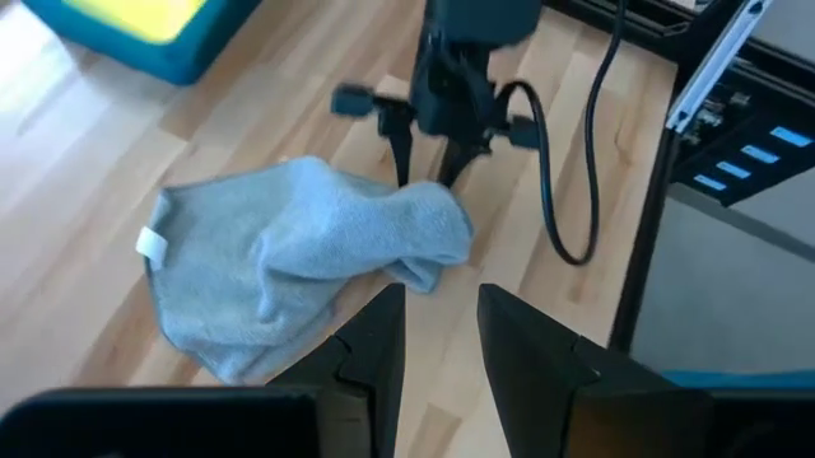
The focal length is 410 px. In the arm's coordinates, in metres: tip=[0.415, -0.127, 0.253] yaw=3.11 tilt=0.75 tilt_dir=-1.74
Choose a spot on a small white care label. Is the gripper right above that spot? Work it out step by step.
Small white care label: at (150, 246)
Going straight down, the gripper lands at: (386, 372)
Gap right in the picture ≈ -0.203 m
Gap up in the picture ≈ 0.099 m
Picture right, in the arm's axes = (cos(yaw), sin(yaw)) = (cos(3.11), sin(3.11)) = (-1.000, 0.032)
Picture up, in the arm's axes = (-sin(yaw), cos(yaw)) = (-0.032, -1.000)
Move = gap right × picture right + gap up × picture up = -0.203 × (-1.000, 0.032) + 0.099 × (-0.032, -1.000) = (0.200, -0.105) m
Goal = tip + move = (0.415, -0.127) + (0.200, -0.105) = (0.615, -0.232) m
Length of the move = √(0.200² + (-0.105)²) = 0.226 m
Lined up (within 0.02 m)? 0.226 ≥ 0.02, so no
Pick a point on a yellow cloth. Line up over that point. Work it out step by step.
Yellow cloth: at (154, 19)
Going straight down, the gripper lands at: (386, 372)
Gap right in the picture ≈ -0.233 m
Gap up in the picture ≈ 0.317 m
Picture right, in the arm's axes = (cos(yaw), sin(yaw)) = (cos(3.11), sin(3.11)) = (-1.000, 0.032)
Picture up, in the arm's axes = (-sin(yaw), cos(yaw)) = (-0.032, -1.000)
Move = gap right × picture right + gap up × picture up = -0.233 × (-1.000, 0.032) + 0.317 × (-0.032, -1.000) = (0.223, -0.324) m
Goal = tip + move = (0.415, -0.127) + (0.223, -0.324) = (0.638, -0.451) m
Length of the move = √(0.223² + (-0.324)²) = 0.393 m
Already lined up (within 0.02 m)? 0.393 ≥ 0.02, so no
